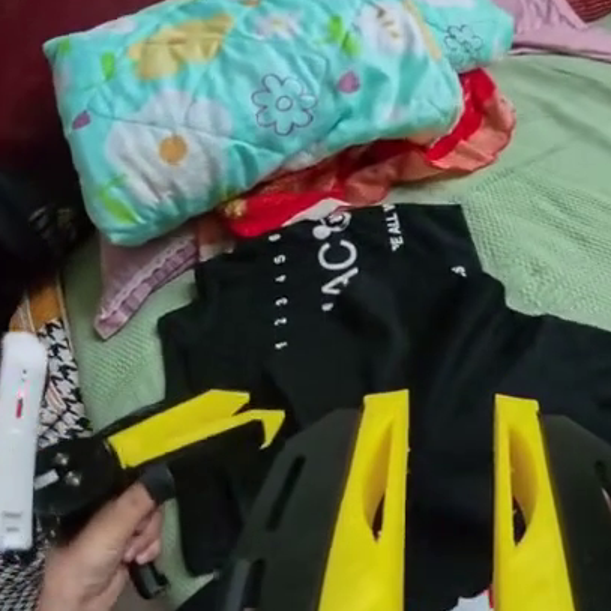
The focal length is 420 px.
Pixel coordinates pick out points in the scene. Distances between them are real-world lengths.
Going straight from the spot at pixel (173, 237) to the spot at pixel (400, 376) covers 35.2 centimeters.
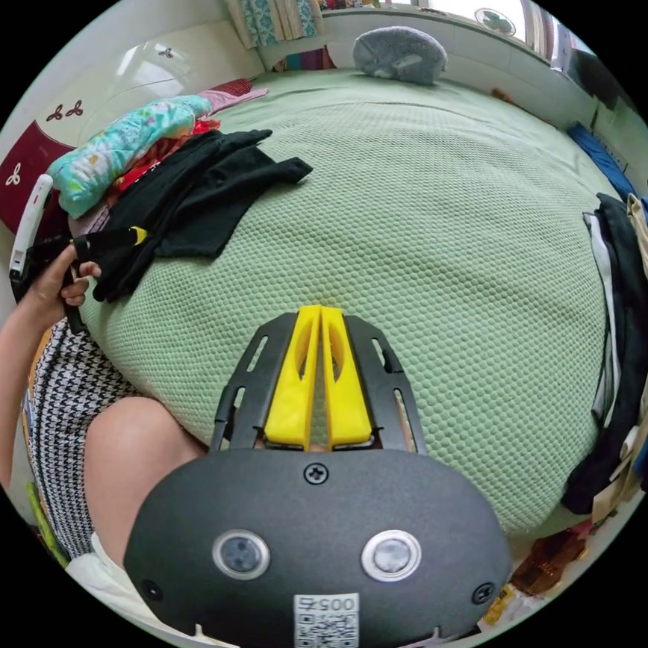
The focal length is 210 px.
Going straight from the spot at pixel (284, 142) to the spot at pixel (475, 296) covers 37.7 centimeters.
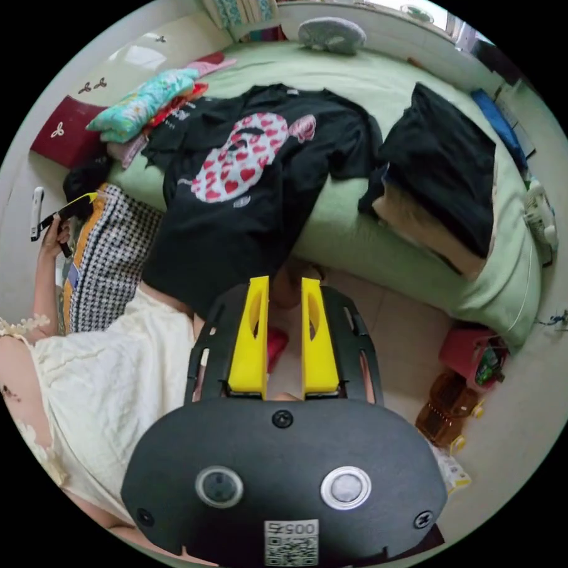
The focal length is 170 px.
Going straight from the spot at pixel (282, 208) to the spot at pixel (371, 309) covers 64.7 centimeters.
